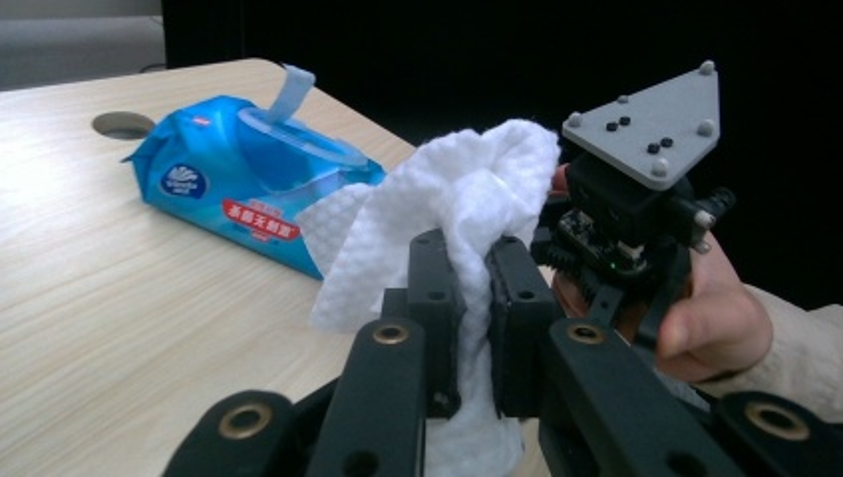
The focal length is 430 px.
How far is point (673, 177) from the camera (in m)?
0.16
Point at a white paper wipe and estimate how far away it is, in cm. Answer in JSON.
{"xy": [470, 187], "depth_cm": 10.2}
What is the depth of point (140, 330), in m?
0.26
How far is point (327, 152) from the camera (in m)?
0.32
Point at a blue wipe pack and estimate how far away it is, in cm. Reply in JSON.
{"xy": [235, 165], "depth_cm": 30.6}
